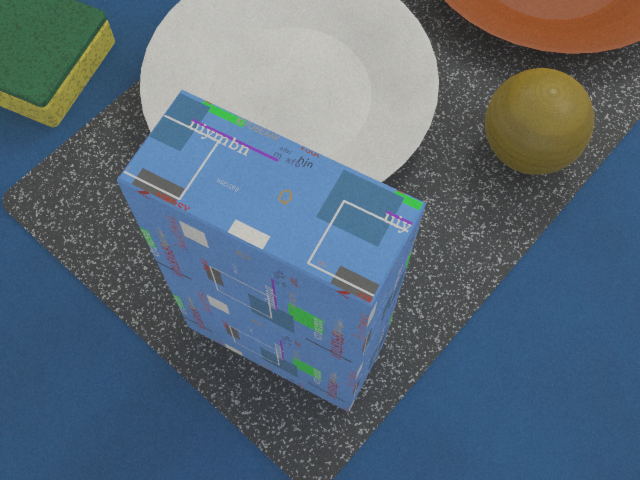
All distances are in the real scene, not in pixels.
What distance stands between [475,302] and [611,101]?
15.5 cm

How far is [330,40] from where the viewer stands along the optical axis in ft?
1.538

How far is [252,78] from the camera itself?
457mm

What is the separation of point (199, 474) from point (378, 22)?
0.275 metres

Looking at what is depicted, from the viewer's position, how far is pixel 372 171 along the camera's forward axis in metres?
0.417

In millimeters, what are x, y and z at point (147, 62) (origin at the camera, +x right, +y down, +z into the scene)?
(-98, -101, 440)

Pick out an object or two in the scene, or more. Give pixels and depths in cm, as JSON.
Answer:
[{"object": "plate", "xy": [303, 73], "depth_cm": 45.9}]

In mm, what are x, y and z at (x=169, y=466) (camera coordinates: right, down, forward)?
(-73, 109, 374)

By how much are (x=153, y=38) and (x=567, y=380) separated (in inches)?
11.62

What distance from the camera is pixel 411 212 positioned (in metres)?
0.247

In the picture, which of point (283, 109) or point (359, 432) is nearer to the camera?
point (359, 432)

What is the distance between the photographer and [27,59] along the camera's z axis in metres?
0.435

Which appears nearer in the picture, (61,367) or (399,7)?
(61,367)

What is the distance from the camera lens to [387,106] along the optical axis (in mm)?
445

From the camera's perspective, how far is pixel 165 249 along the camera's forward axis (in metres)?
0.294

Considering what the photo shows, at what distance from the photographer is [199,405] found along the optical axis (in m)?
0.385

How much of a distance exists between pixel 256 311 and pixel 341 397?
80 mm

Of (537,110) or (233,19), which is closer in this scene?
(537,110)
